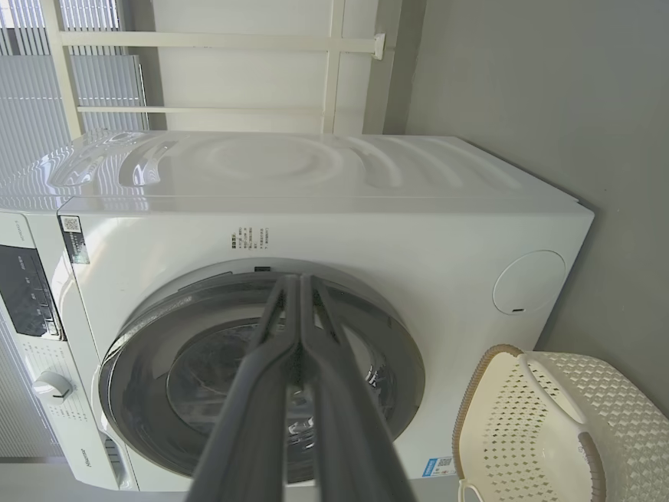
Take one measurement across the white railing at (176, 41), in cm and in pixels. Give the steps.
True size ≈ 86.7 cm
Edges: (49, 44), (383, 38)
Apparent size = √((383 - 49)² + (44 - 38)²) = 334 px
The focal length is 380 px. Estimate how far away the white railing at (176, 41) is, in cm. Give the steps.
Depth = focal length · true size / apparent size = 380 · 86.7 / 334 = 98.6 cm
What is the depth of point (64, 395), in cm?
49.4
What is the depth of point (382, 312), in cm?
42.1
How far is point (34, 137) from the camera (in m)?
1.144
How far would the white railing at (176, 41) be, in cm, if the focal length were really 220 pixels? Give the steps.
Depth = focal length · true size / apparent size = 220 · 86.7 / 334 = 57.1 cm
